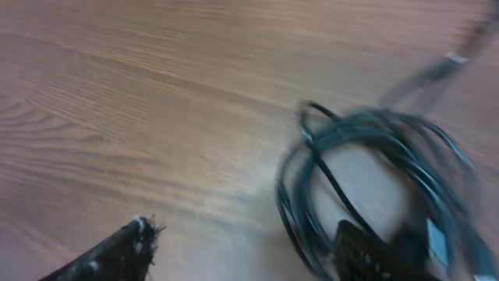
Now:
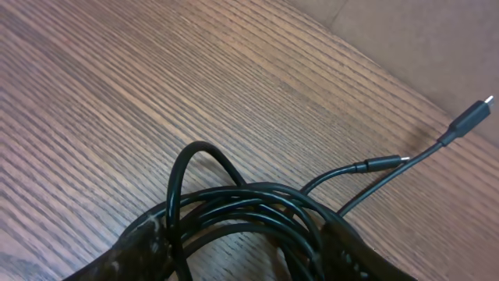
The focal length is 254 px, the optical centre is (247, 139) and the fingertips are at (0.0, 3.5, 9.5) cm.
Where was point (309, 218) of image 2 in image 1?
[394, 125]
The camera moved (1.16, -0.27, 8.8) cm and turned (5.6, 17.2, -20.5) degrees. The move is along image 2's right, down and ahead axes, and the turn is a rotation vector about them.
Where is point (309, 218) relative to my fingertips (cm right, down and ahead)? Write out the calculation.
Match in image 1: (394, 125)
Lens distortion: small
Without the rotation = (394, 125) rotated by (-5.6, -17.2, 20.5) degrees = (299, 184)
Parallax in y = 184 - 218 = -34 px
Pixels from centre = 184 - 139 = 45 px
Depth = (focal length × move down - pixels from centre × move ahead) / parallax = (254 × (-0.27) - 45 × 8.8) / (-34) = (-68.58 - 396) / (-34) = -464.58 / (-34) = 13.7 cm
Right of the camera = (x - centre x) × depth / focal length = (309 - 247) × 13.7 / 254 = 3.3 cm
Down from the camera = (y - centre y) × depth / focal length = (218 - 139) × 13.7 / 254 = 4.3 cm
From the fingertips = (right, down, depth) - fingertips = (3.3, 4.3, 13.7) - (0.0, 3.5, 9.5) = (3.3, 0.8, 4.2) cm
Between the fingers? no
